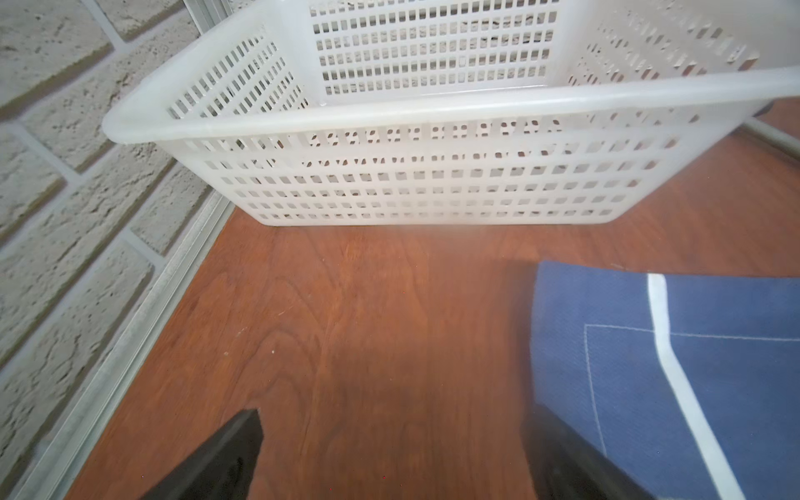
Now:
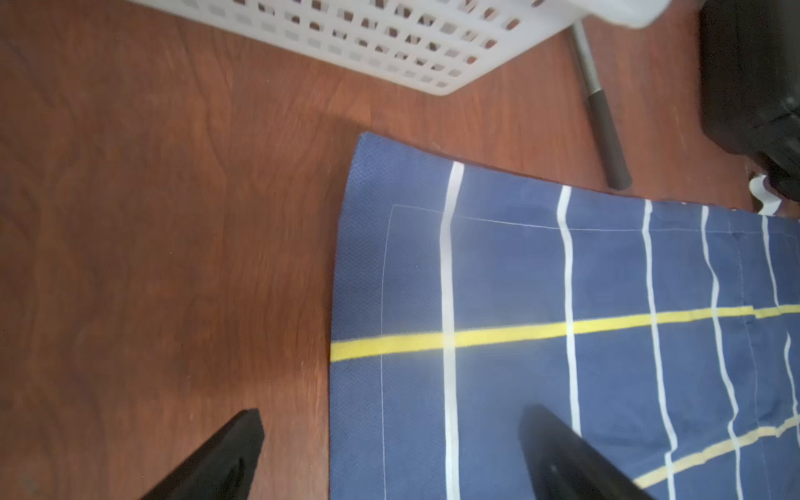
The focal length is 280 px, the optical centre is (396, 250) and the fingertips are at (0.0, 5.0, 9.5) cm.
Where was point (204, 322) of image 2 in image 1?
[413, 447]
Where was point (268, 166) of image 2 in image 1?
[458, 305]
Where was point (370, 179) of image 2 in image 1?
[555, 300]
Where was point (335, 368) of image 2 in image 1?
out of view
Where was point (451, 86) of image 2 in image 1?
[616, 211]
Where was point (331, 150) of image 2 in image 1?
[508, 284]
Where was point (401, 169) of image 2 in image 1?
[585, 288]
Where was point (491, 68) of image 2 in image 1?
[655, 187]
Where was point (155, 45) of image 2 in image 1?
[385, 243]
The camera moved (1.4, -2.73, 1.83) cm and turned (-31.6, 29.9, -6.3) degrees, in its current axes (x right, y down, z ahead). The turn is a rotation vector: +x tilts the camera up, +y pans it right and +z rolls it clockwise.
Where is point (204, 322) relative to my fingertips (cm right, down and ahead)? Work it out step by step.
Same point in image 1: (413, 447)
Lens distortion: small, but non-square pixels can throw off triangulation
Estimated depth ≈ 13.0 cm
Right of the camera ≈ -8.9 cm
Down from the camera ≈ 3.1 cm
From the fingertips = (right, down, depth) - fingertips = (-8.9, 3.1, 13.0) - (0.0, 5.0, 9.5) = (-8.9, -1.9, 3.5) cm
Is that point where the fingertips would close? no
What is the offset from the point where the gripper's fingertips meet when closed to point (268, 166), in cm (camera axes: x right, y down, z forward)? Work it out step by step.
Same point in image 1: (458, 305)
Lens distortion: small
With the camera's turn undone = (458, 305) rotated by (31.6, -29.9, 6.3) degrees = (306, 139)
Disparity in x = 306 - 268 = 38 px
Pixels from centre = 306 - 396 = -90 px
Depth = (focal length · move right - pixels from centre · move ahead) / disparity = (280 · 1.4 - (-90) · 1.83) / 38 = (392 - (-164.7)) / 38 = 556.7 / 38 = 14.7 cm
Right of the camera ≈ -6.7 cm
Down from the camera ≈ -4.1 cm
From the fingertips = (right, down, depth) - fingertips = (-6.7, -4.1, 14.7) - (0.0, 5.0, 9.5) = (-6.7, -9.1, 5.2) cm
Is that point where the fingertips would close? no
